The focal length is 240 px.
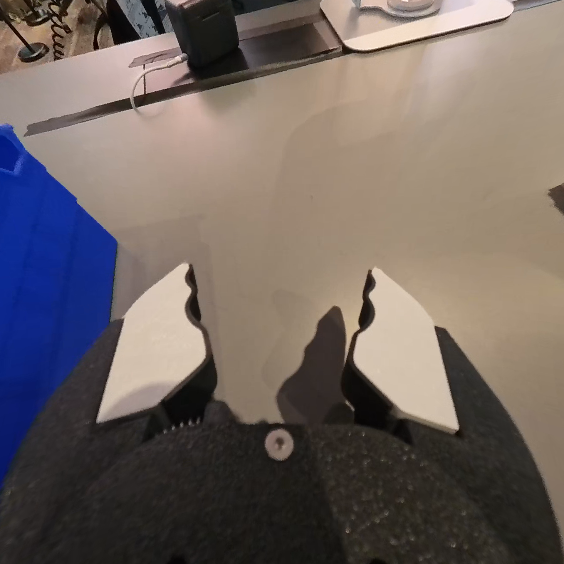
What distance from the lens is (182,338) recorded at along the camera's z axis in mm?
78

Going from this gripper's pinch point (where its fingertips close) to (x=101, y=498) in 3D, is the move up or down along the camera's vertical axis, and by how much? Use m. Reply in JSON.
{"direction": "down", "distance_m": 0.048}

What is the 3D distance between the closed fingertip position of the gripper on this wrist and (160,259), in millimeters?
131

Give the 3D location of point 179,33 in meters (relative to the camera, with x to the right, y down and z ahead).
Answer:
(-0.130, -0.317, 0.301)

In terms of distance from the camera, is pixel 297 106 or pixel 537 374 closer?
pixel 537 374

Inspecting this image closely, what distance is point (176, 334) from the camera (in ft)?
0.259

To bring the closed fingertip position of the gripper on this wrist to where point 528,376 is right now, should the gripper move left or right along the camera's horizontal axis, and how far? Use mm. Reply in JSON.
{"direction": "right", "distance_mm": 161}

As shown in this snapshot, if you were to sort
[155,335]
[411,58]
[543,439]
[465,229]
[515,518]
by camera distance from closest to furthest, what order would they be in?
[515,518], [155,335], [543,439], [465,229], [411,58]

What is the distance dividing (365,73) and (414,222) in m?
0.222

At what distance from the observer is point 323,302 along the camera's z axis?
186mm

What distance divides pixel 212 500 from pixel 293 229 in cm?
19.4

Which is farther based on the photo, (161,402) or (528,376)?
(528,376)

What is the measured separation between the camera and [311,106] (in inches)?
10.87

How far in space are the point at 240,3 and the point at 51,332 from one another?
3.600ft

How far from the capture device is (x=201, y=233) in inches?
8.72

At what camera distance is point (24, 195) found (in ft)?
0.444

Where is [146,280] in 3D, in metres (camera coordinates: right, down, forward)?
(-0.119, -0.002, 0.207)

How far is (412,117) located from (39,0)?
4180 millimetres

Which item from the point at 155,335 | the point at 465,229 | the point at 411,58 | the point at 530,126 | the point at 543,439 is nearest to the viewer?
the point at 155,335

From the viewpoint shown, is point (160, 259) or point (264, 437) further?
point (160, 259)

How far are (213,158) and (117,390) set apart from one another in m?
0.256

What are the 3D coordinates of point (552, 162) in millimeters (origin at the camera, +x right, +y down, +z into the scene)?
(247, -109, 216)

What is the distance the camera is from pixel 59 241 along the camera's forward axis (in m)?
0.155

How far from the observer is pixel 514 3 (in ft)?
1.049

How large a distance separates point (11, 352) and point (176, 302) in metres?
0.095

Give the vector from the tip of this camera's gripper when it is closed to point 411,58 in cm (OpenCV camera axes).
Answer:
(16.2, -26.9, 15.1)

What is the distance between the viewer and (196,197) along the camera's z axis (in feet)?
0.782
